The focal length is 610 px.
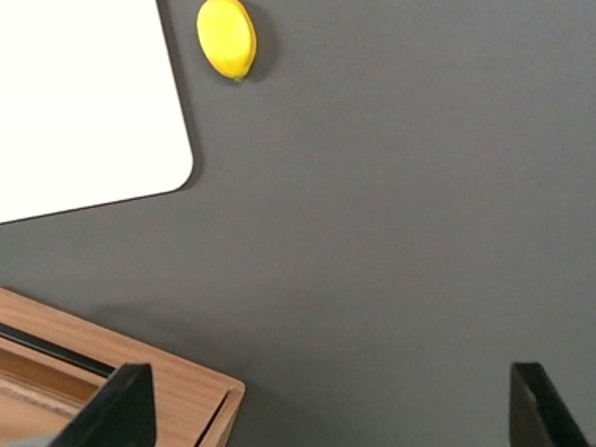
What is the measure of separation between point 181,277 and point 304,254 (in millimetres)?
146

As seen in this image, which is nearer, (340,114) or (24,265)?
(340,114)

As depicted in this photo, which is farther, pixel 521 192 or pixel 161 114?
pixel 161 114

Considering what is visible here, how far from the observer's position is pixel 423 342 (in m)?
0.696

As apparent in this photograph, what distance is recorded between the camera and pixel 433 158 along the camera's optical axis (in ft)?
2.109

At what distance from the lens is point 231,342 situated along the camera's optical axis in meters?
0.734

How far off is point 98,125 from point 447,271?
0.422 m

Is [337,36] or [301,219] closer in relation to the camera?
[337,36]

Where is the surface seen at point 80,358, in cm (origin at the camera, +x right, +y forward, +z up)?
(-20.7, 62.4, -12.8)

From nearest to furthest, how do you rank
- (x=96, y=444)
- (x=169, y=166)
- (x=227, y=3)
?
(x=96, y=444)
(x=227, y=3)
(x=169, y=166)

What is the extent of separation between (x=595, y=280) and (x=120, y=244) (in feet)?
1.765

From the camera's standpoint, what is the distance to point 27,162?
0.719 metres

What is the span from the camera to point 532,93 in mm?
609

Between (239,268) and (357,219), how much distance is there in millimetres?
147

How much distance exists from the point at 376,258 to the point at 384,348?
0.107 metres

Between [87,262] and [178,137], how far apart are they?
0.187 m

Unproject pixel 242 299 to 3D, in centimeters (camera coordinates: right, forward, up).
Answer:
(-6.1, 71.9, -8.6)

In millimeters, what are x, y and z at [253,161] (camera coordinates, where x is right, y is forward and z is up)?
(-47, 677, 70)

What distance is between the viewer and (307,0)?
2.050 ft

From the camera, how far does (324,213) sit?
678 millimetres

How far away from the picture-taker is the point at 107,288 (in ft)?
2.439

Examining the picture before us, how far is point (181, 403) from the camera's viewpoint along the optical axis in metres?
0.662

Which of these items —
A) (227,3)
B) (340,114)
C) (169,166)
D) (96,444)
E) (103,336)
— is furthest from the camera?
(103,336)
